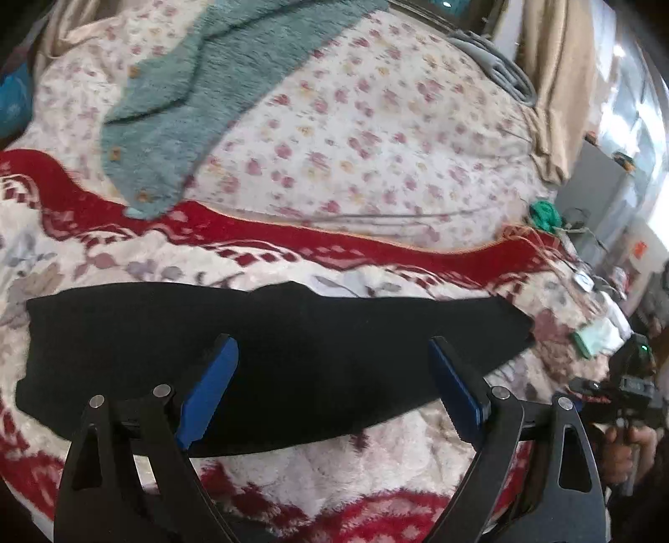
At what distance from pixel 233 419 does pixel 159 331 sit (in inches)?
3.23

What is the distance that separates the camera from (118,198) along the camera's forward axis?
34.4 centimetres

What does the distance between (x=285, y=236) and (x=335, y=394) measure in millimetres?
278

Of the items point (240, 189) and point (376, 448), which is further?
point (240, 189)

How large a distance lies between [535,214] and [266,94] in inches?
31.01

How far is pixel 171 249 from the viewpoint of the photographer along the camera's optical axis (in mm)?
282

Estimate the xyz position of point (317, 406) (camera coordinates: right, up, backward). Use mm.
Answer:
(-10, -98, -172)

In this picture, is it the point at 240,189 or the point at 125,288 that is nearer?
the point at 125,288

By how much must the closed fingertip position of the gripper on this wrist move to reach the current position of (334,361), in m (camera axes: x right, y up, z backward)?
(0.003, -0.038, -0.073)

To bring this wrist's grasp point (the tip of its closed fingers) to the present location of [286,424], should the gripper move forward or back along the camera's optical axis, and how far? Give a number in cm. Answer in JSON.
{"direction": "forward", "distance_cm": 2.5}

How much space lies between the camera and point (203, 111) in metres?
0.337

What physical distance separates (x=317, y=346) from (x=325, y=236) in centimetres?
26.6

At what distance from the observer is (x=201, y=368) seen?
0.082 metres

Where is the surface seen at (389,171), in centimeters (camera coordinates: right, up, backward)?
(11.5, 20.0, -47.1)

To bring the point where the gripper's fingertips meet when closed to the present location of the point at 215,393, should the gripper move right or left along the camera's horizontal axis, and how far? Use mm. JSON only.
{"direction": "left", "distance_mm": 44}

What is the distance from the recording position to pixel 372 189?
0.464 metres

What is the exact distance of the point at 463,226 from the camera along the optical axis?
53.9cm

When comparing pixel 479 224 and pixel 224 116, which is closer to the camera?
pixel 224 116

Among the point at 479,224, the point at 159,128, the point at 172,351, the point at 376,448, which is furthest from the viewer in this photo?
the point at 479,224

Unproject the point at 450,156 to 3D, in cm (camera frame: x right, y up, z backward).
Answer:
(28.7, 28.1, -52.8)

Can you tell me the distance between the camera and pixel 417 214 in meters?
0.496

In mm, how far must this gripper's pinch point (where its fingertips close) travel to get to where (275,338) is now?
80

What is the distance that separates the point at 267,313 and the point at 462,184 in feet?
1.785

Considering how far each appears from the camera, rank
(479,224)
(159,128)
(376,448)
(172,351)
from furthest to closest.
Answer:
(479,224) → (159,128) → (376,448) → (172,351)

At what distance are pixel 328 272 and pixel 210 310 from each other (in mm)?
190

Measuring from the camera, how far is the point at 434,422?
20.3 cm

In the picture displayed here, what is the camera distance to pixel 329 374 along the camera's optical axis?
0.635 ft
